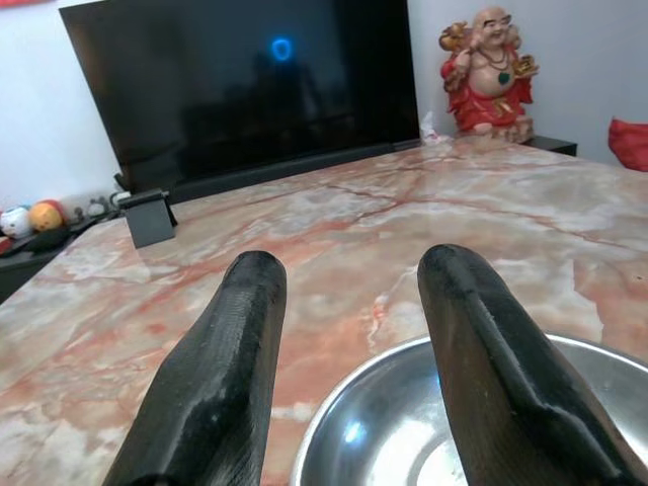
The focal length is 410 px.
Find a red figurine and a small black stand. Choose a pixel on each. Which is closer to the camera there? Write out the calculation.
Red figurine: at (491, 73), depth ≈ 134.8 cm
Small black stand: at (148, 217), depth ≈ 65.4 cm
Depths: 65.4 < 134.8
Closer to the camera: small black stand
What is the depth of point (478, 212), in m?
0.514
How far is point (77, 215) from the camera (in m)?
1.540
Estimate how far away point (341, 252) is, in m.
0.484
